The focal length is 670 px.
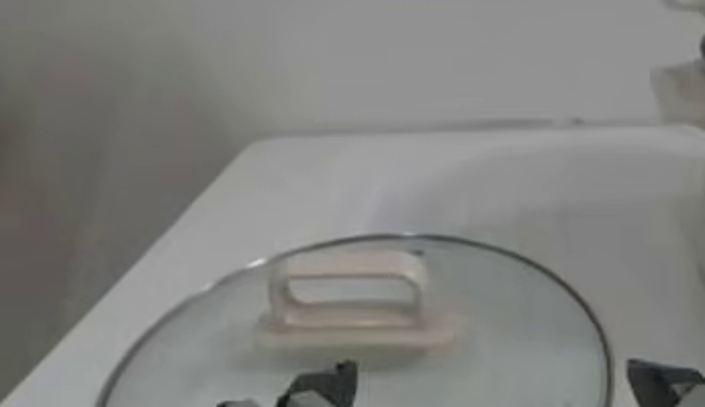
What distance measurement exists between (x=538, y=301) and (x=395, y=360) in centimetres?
10.1

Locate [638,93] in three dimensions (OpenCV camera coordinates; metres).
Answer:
(0.291, -0.113, 0.649)

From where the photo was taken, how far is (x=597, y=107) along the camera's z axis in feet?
2.185

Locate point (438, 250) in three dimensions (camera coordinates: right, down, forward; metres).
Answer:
(0.064, 0.034, 0.486)

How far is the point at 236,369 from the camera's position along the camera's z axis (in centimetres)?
40.2

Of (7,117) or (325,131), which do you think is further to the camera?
(7,117)

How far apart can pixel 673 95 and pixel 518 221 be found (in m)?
0.188

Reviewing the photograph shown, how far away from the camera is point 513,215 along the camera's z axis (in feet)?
1.721

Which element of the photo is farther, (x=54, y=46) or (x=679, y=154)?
(x=54, y=46)

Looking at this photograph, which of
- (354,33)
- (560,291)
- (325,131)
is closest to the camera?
(560,291)

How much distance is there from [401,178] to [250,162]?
16.9 cm

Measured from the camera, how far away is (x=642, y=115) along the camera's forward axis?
65.9 cm

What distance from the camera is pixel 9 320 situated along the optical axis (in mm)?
979

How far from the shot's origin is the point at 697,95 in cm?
33.5

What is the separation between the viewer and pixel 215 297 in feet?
1.553

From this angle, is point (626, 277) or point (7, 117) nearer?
point (626, 277)

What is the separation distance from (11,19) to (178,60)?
0.184 m

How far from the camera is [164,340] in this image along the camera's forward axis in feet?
1.436

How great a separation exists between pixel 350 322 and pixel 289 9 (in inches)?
16.80

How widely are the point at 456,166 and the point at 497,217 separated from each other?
113mm

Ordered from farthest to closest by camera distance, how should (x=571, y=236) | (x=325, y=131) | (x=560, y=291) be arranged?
(x=325, y=131), (x=571, y=236), (x=560, y=291)

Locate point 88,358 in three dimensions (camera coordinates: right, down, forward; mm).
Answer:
(-158, 95, 436)

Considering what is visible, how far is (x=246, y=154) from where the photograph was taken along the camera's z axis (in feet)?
2.368
